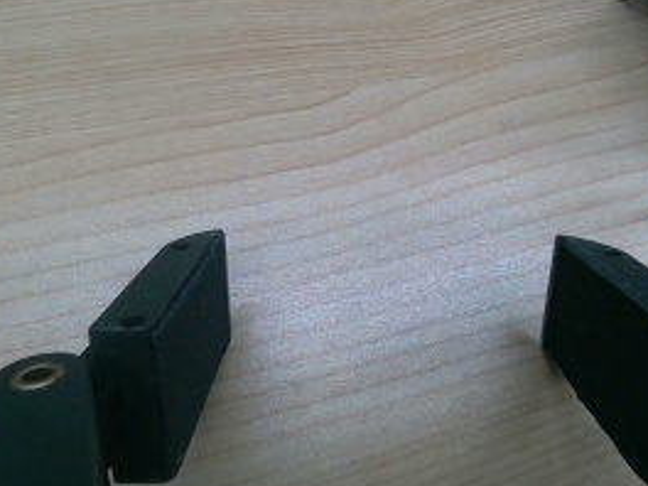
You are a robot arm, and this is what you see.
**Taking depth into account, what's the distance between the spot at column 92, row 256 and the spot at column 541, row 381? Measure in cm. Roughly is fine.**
approx. 10 cm

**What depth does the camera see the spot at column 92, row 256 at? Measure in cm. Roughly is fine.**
approx. 12 cm

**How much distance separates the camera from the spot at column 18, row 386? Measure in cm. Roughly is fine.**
approx. 6 cm

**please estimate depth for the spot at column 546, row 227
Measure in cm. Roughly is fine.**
approx. 12 cm

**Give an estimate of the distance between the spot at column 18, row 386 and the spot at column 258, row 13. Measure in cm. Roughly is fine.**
approx. 13 cm

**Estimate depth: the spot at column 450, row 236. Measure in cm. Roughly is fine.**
approx. 12 cm

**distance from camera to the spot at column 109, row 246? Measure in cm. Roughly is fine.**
approx. 12 cm

